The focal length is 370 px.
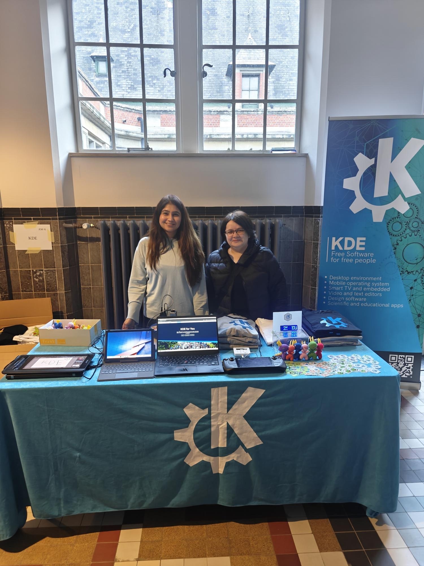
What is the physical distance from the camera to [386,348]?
2992 mm

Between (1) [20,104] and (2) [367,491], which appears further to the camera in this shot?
(1) [20,104]

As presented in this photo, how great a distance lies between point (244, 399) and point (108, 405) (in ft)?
1.94

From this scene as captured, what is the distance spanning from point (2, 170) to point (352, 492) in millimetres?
3349

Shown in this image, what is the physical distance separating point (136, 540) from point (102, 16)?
3.85m

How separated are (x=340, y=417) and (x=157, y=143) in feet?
9.32

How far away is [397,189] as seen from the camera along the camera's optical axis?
2799 mm

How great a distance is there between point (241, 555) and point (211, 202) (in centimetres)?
262

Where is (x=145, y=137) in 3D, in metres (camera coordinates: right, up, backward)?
(-0.62, 1.36, -3.44)

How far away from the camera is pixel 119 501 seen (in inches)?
65.8

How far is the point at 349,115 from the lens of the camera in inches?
125

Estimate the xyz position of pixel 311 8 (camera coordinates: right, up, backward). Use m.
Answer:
(0.86, 2.35, -3.16)

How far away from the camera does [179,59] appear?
3.22 meters

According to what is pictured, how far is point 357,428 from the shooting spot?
165cm

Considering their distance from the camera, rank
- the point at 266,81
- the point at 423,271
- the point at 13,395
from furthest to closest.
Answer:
the point at 266,81
the point at 423,271
the point at 13,395

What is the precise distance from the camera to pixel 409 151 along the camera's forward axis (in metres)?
2.74

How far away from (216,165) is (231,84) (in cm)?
78

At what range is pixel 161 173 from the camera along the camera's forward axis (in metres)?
3.30

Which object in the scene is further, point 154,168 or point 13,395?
point 154,168

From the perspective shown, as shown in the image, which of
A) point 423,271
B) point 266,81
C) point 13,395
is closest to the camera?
point 13,395

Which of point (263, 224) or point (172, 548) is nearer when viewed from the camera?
point (172, 548)

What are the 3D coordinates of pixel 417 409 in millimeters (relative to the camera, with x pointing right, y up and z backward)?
(1508, -924, -2701)

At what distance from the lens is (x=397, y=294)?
291cm
